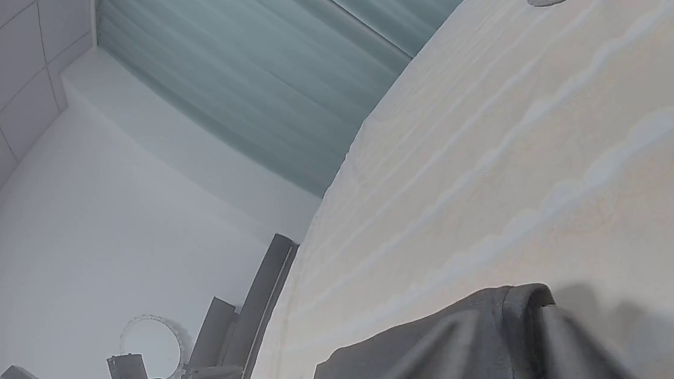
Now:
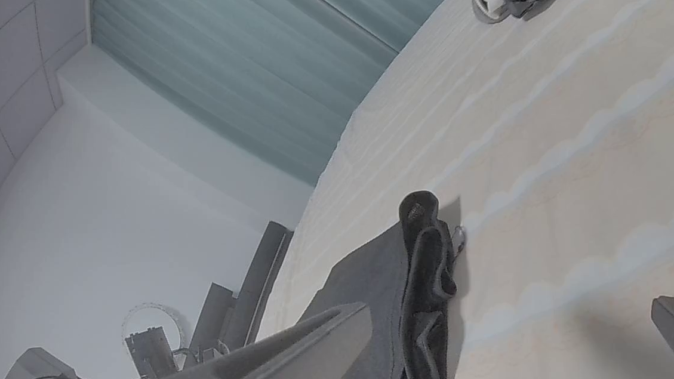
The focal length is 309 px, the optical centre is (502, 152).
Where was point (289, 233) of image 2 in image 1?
[294, 248]
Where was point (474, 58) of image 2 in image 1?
[530, 48]
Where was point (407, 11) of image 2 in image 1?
[422, 14]
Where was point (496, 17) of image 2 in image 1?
out of view
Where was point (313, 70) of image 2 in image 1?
[322, 77]
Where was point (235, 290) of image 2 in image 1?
[238, 305]
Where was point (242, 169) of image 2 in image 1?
[248, 178]
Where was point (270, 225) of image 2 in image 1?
[276, 238]
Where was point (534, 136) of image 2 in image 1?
out of view
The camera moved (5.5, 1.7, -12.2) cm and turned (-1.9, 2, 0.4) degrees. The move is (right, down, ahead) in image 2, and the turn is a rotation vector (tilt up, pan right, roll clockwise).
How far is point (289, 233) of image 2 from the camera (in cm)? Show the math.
Match in image 1: (294, 248)
Lens distortion: too large to triangulate
Estimated depth ≈ 217.2 cm
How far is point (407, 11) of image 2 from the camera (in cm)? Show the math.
Match in image 1: (422, 14)
Lens distortion: too large to triangulate
Estimated depth ≈ 153.3 cm
